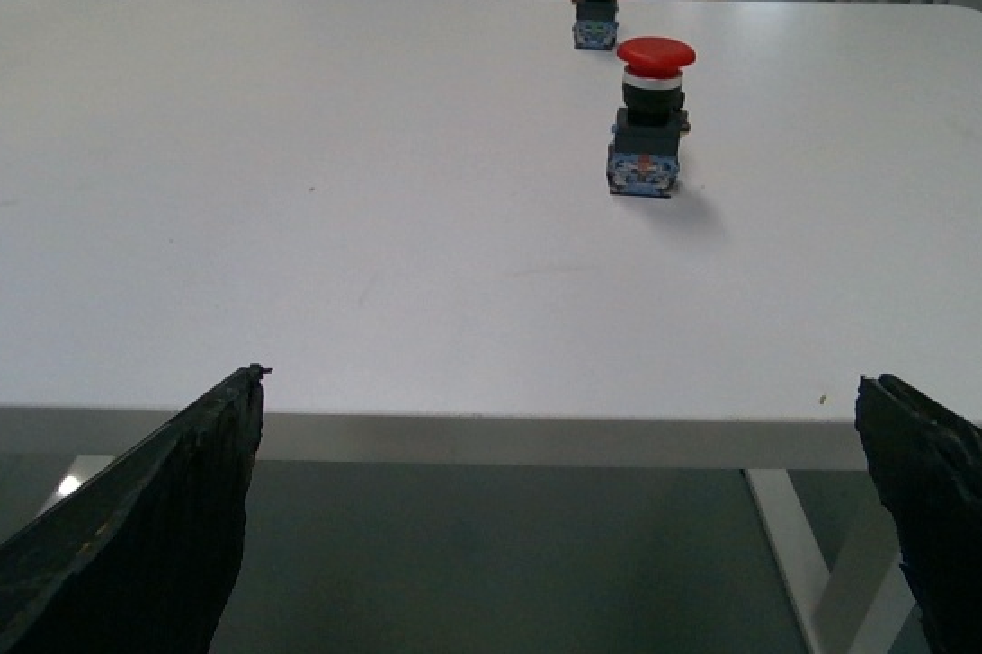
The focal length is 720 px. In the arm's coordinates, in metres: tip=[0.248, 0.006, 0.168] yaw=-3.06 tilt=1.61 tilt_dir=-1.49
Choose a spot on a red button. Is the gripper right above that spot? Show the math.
Red button: at (653, 115)
Where the gripper would land: below the image
Error right in the image ≈ 0.067 m
Error up in the image ≈ 0.254 m
Image right, in the arm's axes = (cos(yaw), sin(yaw)) = (cos(-3.06), sin(-3.06)) = (-0.997, -0.082)
Image up, in the arm's axes = (-sin(yaw), cos(yaw)) = (0.082, -0.997)
Move = error right * image right + error up * image up = 0.067 * (-0.997, -0.082) + 0.254 * (0.082, -0.997) = (-0.046, -0.259) m
New position = tip + move = (0.248, 0.006) + (-0.046, -0.259) = (0.202, -0.253) m
Distance to move = sqrt((-0.046)^2 + (-0.259)^2) = 0.263 m
Lined up (within 0.02 m)? 0.263 >= 0.02, so no
